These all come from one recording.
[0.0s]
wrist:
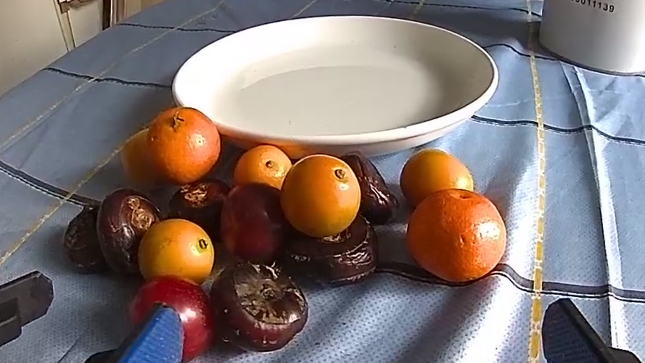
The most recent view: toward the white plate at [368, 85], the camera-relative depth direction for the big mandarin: farther
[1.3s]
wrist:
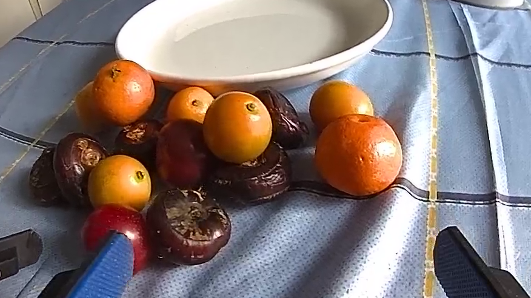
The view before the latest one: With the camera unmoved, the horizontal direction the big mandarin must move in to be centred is left.
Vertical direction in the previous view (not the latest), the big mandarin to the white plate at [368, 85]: up.
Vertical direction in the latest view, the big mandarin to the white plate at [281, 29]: up.
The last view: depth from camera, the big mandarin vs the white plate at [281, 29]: closer
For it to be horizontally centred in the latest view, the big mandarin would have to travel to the left.
